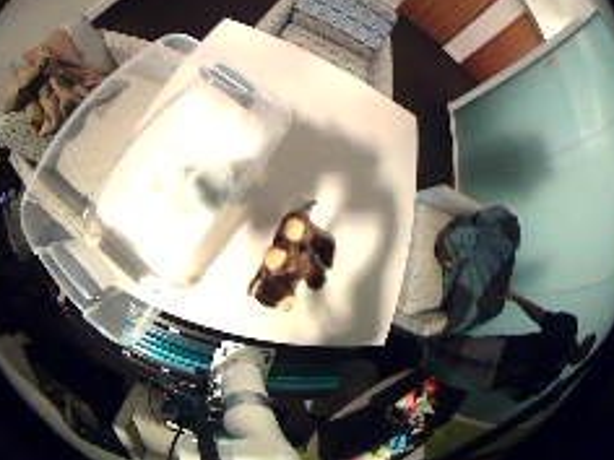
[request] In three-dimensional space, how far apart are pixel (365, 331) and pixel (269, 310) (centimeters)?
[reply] 28.2
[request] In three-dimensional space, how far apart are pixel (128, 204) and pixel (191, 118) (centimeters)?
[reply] 23.0
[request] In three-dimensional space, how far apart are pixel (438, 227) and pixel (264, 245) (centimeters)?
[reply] 115.3
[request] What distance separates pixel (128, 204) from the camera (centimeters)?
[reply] 30.6
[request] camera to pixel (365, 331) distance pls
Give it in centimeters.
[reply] 53.9
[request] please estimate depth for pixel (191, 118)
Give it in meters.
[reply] 0.334
